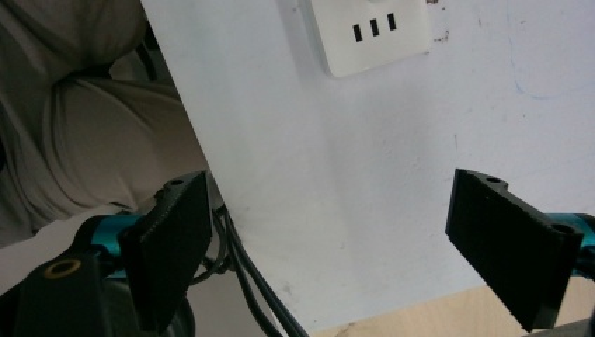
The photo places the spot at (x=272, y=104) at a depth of 11.0in.
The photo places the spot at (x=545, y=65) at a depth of 11.0in.
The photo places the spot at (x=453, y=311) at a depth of 14.5in.
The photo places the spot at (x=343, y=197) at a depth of 12.1in.
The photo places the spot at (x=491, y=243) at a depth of 3.3in.
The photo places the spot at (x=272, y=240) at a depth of 12.6in.
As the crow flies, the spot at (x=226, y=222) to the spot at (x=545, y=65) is 13.1in.
